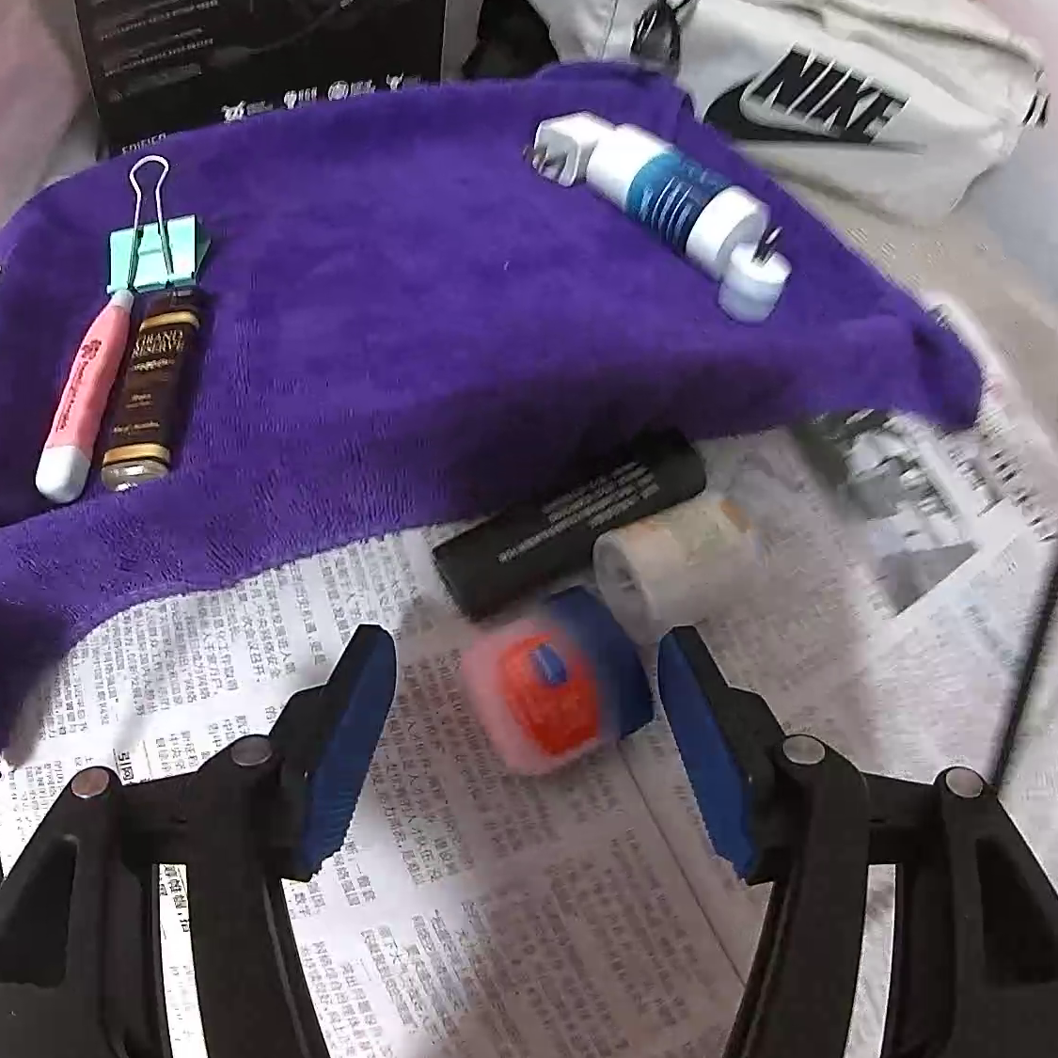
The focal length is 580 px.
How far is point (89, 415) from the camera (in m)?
0.141
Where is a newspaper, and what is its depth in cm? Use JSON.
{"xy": [486, 913], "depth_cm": 10.3}
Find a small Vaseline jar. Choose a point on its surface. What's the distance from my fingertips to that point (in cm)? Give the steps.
Where the fingertips would meet: at (526, 640), depth: about 13.1 cm
Small Vaseline jar: at (554, 684), depth: about 10.9 cm
Ahead = object depth - fingertip depth = 10.9 - 13.1 = -2.2 cm
Right of the fingertips: about 0.5 cm
Down from the fingertips: about 0.3 cm
Total distance = sqrt(ahead^2 + right^2 + down^2) = sqrt((-2.2)^2 + 0.5^2 + 0.3^2) = 2.3 cm
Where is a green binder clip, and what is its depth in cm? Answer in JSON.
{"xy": [172, 246], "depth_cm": 17.9}
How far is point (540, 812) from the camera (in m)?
0.117
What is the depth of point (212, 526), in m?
0.116
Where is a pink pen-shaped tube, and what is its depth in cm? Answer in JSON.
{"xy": [63, 467], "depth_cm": 12.9}
